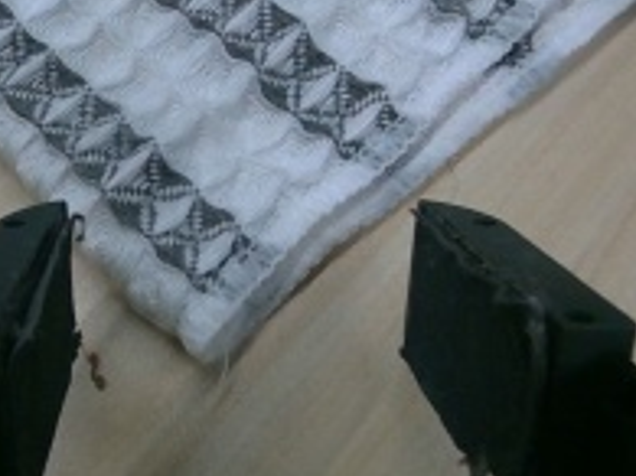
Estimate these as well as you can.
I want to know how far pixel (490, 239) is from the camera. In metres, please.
0.088
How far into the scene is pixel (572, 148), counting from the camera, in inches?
5.5
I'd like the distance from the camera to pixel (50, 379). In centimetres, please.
8.0
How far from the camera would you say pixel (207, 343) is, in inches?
4.4
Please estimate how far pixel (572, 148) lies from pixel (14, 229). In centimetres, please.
10.1
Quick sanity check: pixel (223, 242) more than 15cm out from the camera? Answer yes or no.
no
